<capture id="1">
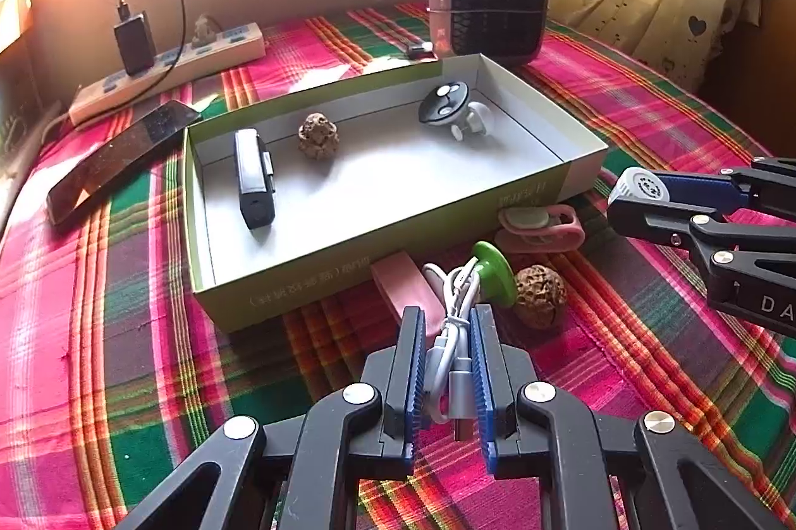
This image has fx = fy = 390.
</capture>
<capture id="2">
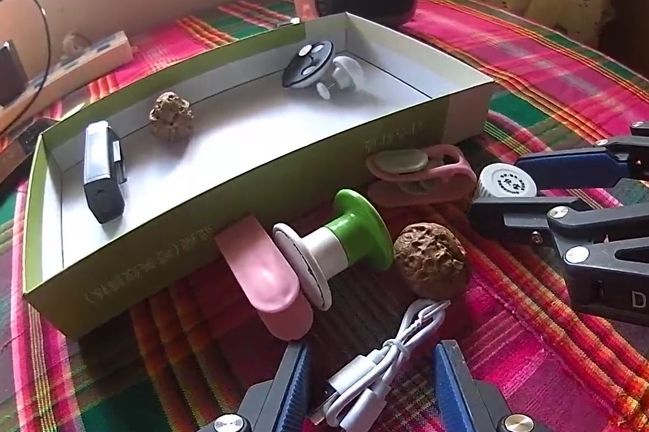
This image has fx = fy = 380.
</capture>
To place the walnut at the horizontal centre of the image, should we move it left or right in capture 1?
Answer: Left
